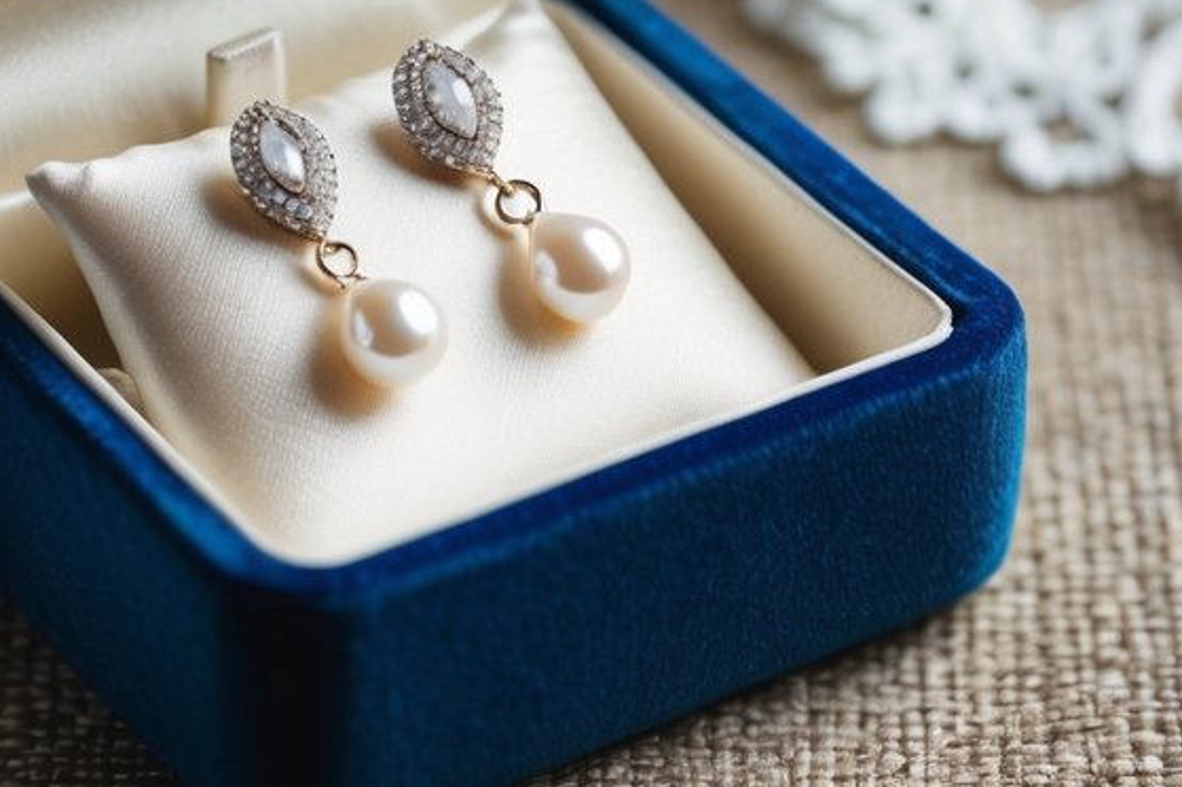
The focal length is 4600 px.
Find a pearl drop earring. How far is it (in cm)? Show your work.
Location: (307, 208)
Endpoints: (246, 108), (419, 377)
Apparent size = sqrt((419 - 246)^2 + (377 - 108)^2) = 320 px
Actual size ≈ 2.0 cm
Distance from the camera = focal length * actual size / apparent size = 4600 * 2.0 / 320 = 28.8 cm
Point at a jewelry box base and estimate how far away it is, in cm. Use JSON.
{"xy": [493, 584], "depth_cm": 26.6}
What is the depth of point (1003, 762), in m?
0.287
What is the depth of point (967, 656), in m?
0.294
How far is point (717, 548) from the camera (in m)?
0.274
